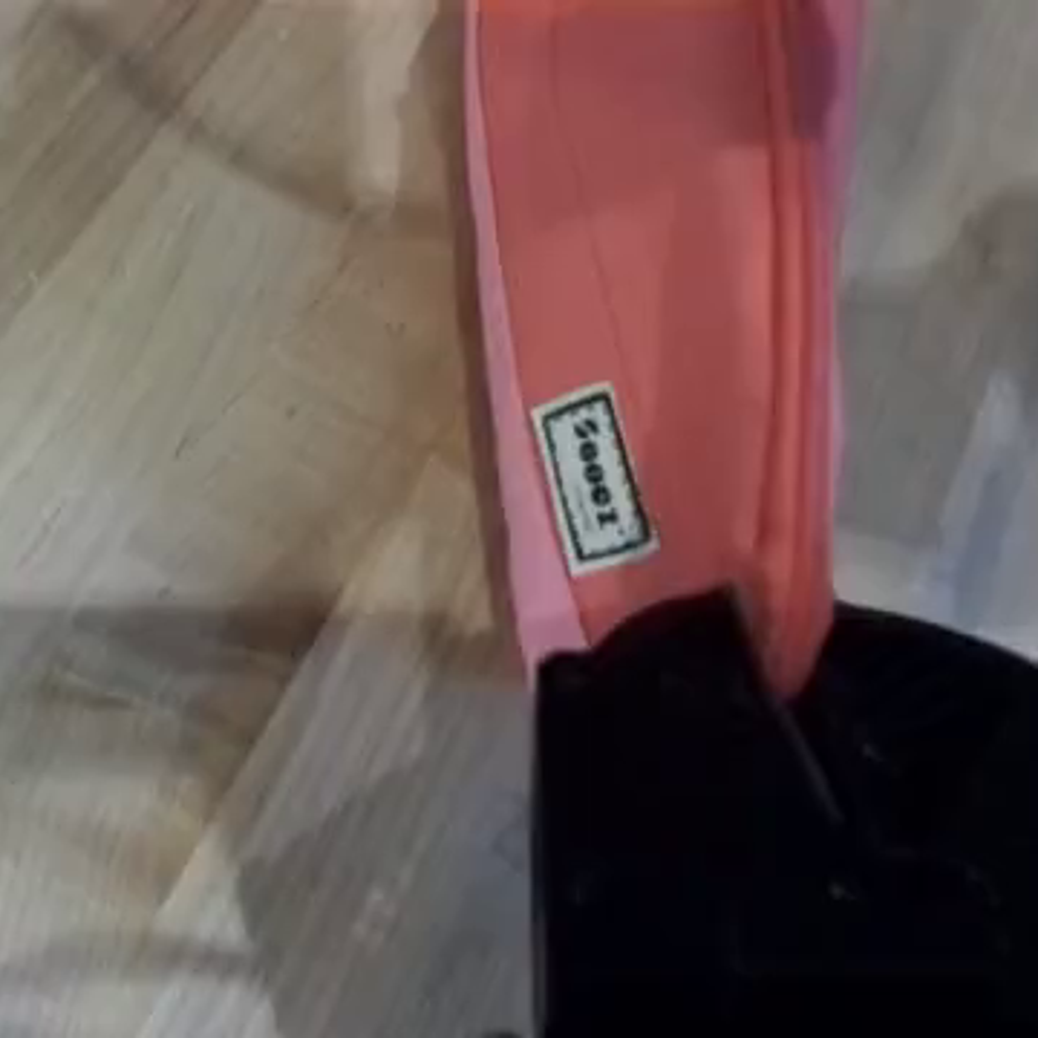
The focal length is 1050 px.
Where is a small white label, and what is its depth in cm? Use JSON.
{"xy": [609, 534], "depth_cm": 22.2}
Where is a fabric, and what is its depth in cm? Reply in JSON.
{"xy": [658, 111], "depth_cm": 19.7}
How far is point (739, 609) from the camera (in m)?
0.17
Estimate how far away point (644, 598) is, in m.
0.21
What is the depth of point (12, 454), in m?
0.22
